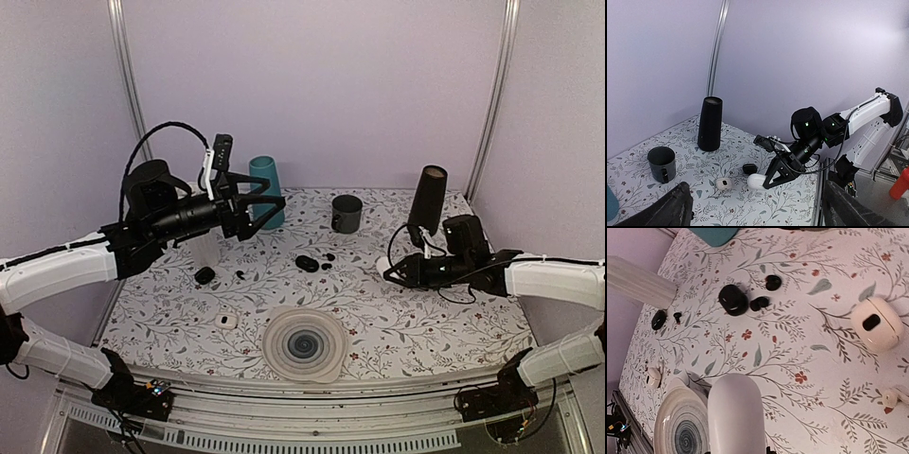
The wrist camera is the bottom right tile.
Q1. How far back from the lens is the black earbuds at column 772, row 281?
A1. That's 25.3 centimetres.

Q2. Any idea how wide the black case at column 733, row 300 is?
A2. 3.7 centimetres wide.

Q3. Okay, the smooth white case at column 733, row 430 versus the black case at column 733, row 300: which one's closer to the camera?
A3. The smooth white case, it seems.

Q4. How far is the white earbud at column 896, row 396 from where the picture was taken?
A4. Looks like 12.9 centimetres.

